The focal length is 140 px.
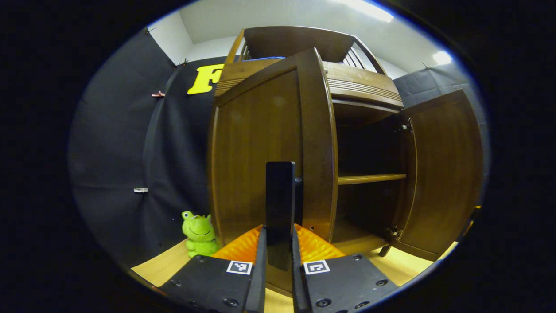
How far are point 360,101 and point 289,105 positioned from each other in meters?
0.279

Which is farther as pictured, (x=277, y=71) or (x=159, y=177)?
(x=159, y=177)

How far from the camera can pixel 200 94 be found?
764 millimetres

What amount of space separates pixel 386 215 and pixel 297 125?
1.642ft

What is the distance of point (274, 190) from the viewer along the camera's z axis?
0.118m

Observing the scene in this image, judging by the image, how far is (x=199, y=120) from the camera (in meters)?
0.757

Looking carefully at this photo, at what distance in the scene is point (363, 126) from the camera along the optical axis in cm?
54.9

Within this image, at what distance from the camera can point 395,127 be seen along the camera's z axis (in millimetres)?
334

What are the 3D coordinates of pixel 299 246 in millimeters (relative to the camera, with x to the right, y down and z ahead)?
(16, 75, 84)

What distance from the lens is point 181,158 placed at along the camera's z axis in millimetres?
720

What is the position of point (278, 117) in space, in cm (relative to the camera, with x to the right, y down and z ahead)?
(0.0, -5.5, 17.2)

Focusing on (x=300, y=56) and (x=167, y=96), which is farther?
(x=167, y=96)

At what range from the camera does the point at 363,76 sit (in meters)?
0.309

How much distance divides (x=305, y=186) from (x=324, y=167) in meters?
0.031

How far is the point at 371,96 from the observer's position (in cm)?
30.0

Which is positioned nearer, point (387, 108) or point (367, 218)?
point (387, 108)

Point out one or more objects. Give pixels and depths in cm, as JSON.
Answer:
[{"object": "green frog plush", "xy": [198, 235], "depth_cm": 35.9}]

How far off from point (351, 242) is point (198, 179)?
2.805 ft
